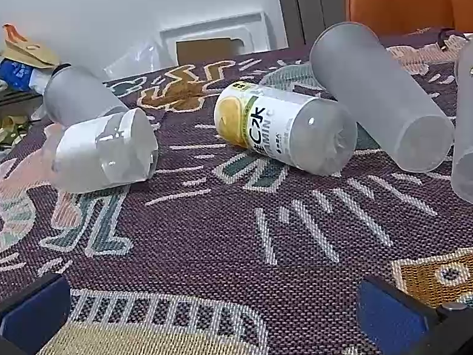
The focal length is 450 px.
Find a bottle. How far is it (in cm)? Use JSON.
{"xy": [302, 131], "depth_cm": 34.6}
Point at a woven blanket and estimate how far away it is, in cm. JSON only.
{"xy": [214, 276], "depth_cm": 30.4}
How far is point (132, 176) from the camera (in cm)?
41.3
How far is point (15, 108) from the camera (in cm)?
206.3
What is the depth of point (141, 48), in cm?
182.0
